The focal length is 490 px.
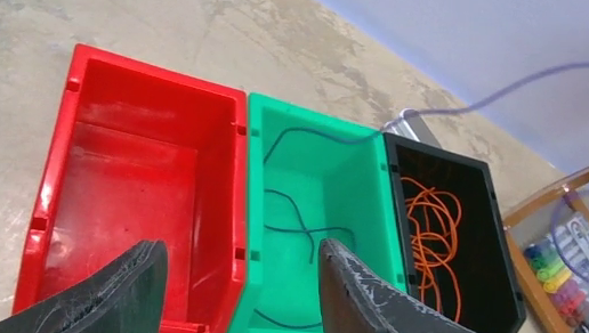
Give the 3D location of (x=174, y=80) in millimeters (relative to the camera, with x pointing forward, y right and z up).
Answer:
(328, -82, 58)

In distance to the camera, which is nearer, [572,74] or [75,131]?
[75,131]

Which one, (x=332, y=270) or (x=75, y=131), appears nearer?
(x=332, y=270)

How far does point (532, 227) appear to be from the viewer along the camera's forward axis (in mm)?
549

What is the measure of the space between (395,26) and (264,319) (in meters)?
0.393

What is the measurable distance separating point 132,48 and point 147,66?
0.114 meters

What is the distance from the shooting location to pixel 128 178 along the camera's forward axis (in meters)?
0.361

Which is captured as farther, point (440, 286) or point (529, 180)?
point (529, 180)

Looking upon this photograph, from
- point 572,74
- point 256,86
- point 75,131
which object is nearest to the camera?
point 75,131

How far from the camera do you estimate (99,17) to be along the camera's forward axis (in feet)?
1.367

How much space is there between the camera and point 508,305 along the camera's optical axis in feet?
1.318

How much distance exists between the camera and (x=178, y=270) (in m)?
0.349

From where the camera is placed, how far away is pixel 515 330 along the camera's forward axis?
39.4 centimetres

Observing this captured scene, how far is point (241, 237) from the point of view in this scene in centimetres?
29.8

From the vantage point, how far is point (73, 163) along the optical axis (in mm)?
345

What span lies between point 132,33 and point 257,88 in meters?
0.123

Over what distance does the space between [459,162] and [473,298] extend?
0.118 metres

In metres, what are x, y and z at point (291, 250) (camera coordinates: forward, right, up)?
(0.405, -0.003, -0.069)

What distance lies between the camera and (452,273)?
1.443ft

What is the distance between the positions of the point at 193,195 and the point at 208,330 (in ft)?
0.392

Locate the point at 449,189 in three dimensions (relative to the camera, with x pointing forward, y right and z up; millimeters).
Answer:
(474, 146, -22)

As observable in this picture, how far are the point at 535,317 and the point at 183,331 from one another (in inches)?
15.46

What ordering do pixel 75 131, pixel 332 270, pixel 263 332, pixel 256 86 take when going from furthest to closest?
pixel 256 86, pixel 75 131, pixel 263 332, pixel 332 270
